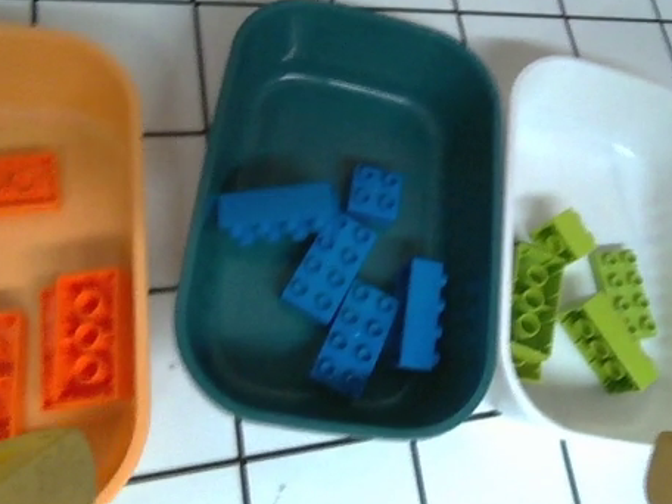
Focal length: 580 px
Quick one: depth of the orange tray at (x=114, y=89)?
(A) 37 mm
(B) 318 mm
(C) 155 mm
(D) 75 mm
B
Tell me if the white tray at (x=630, y=126) is nearer to the camera than 1000 mm.
(A) No
(B) Yes
B
How far is the spot at (x=643, y=473) beyond the spot at (x=506, y=264) as seen from the camera?
(A) 28 mm
(B) 52 mm
(C) 15 mm
B
Who's closer to the camera, the spot at (x=323, y=441) or the spot at (x=187, y=34)?
(A) the spot at (x=187, y=34)
(B) the spot at (x=323, y=441)
B
